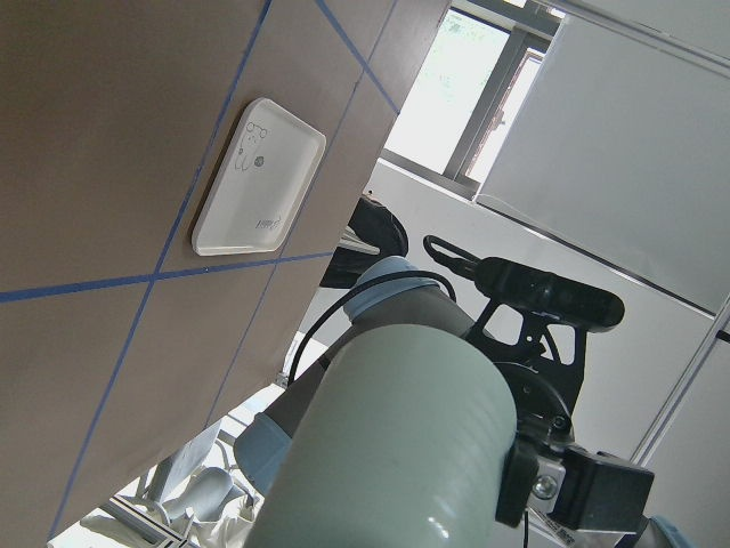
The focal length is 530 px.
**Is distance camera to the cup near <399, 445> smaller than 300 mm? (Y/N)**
Y

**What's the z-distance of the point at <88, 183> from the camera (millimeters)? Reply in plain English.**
In this image, the depth of the point at <88, 183> is roughly 476 mm.

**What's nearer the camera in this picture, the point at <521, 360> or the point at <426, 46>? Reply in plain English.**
Between the point at <521, 360> and the point at <426, 46>, the lens is nearest to the point at <521, 360>.

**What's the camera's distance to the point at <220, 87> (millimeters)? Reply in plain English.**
In this image, the depth of the point at <220, 87> is roughly 590 mm.

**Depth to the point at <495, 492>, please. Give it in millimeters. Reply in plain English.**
The scene depth at the point at <495, 492> is 161 mm.

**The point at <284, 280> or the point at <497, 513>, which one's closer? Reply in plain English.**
Looking at the point at <497, 513> and the point at <284, 280>, what sits nearer the lens is the point at <497, 513>.

